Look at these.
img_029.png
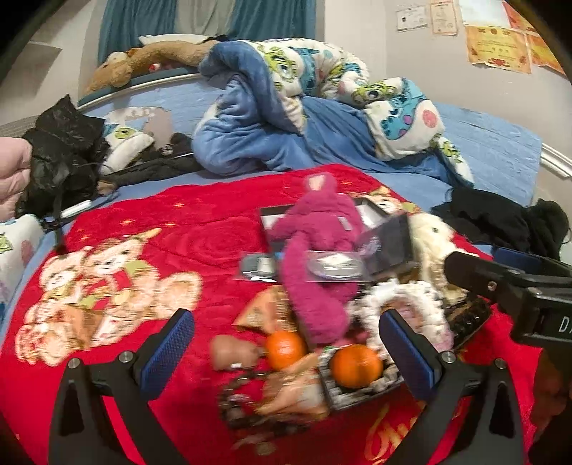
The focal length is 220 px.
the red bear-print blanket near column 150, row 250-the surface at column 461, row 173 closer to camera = The red bear-print blanket near column 150, row 250
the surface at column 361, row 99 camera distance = 77.3 cm
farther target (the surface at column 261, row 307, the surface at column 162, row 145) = The surface at column 162, row 145
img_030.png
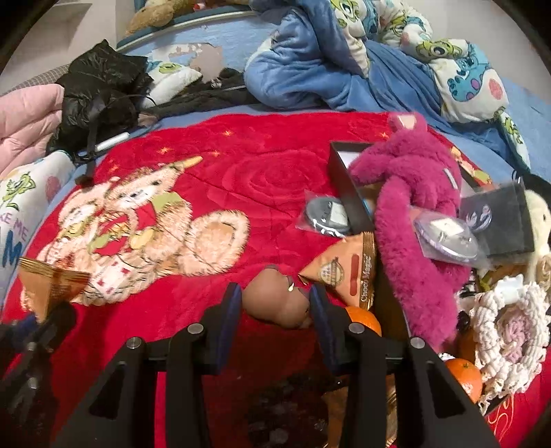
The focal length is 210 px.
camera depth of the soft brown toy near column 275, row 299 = 11.2 cm
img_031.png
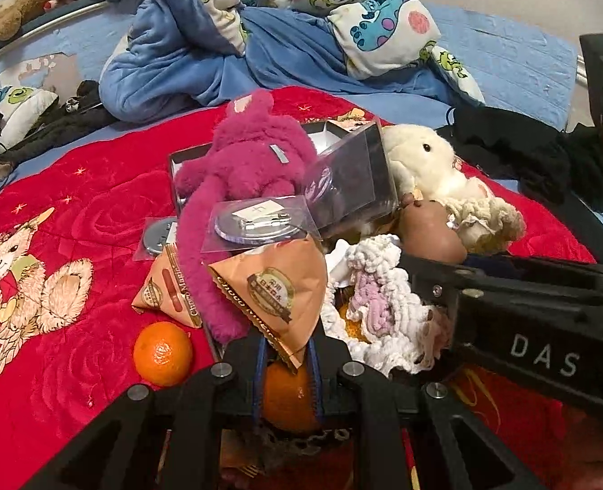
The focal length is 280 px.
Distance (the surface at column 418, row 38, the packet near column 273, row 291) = 88.4 cm
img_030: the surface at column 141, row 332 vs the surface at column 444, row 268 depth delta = 2.8 cm
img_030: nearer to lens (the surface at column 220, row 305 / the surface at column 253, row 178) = The surface at column 220, row 305
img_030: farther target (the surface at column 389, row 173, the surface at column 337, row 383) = The surface at column 389, row 173
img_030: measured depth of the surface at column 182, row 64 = 75.0 cm
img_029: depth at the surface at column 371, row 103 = 75.2 cm
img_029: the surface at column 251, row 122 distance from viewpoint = 66.6 cm
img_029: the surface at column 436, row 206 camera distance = 46.9 cm
